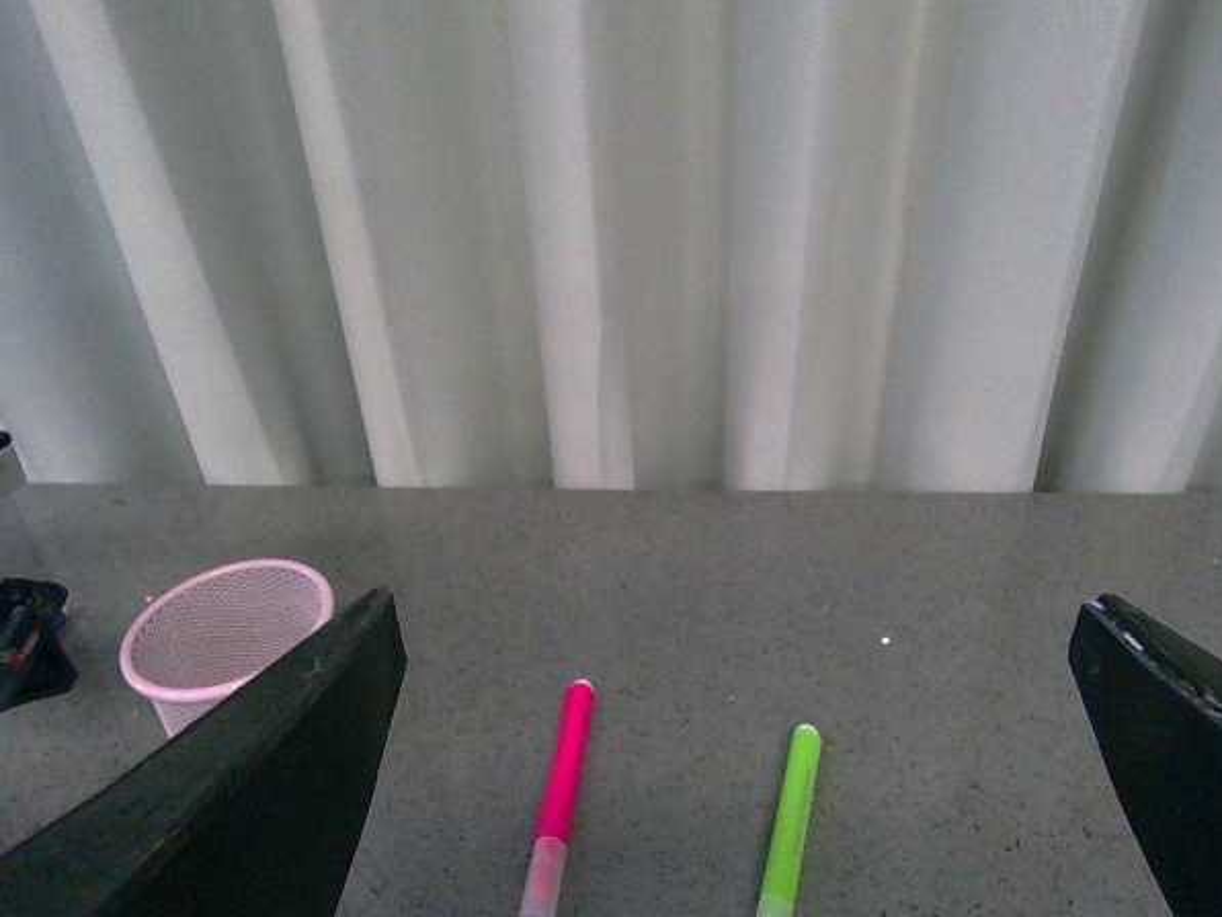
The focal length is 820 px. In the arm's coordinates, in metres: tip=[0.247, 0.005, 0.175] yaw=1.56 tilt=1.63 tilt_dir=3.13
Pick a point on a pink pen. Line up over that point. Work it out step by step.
Pink pen: at (577, 721)
Where the gripper would land: below the image
Error right in the image ≈ -0.059 m
Error up in the image ≈ 0.239 m
Image right, in the arm's axes = (cos(yaw), sin(yaw)) = (cos(1.56), sin(1.56)) = (0.011, 1.000)
Image up, in the arm's axes = (-sin(yaw), cos(yaw)) = (-1.000, 0.011)
Move = error right * image right + error up * image up = -0.059 * (0.011, 1.000) + 0.239 * (-1.000, 0.011) = (-0.240, -0.056) m
New position = tip + move = (0.247, 0.005) + (-0.240, -0.056) = (0.007, -0.051) m
Length of the move = sqrt((-0.240)^2 + (-0.056)^2) = 0.246 m
Lined up already (within 0.02 m)? 0.246 >= 0.02, so no
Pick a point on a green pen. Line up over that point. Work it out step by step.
Green pen: at (790, 866)
Where the gripper would land: below the image
Error right in the image ≈ 0.043 m
Error up in the image ≈ 0.157 m
Image right, in the arm's axes = (cos(yaw), sin(yaw)) = (cos(1.56), sin(1.56)) = (0.011, 1.000)
Image up, in the arm's axes = (-sin(yaw), cos(yaw)) = (-1.000, 0.011)
Move = error right * image right + error up * image up = 0.043 * (0.011, 1.000) + 0.157 * (-1.000, 0.011) = (-0.157, 0.045) m
New position = tip + move = (0.247, 0.005) + (-0.157, 0.045) = (0.090, 0.050) m
Length of the move = sqrt((-0.157)^2 + 0.045^2) = 0.163 m
Lined up already (within 0.02 m)? 0.163 >= 0.02, so no
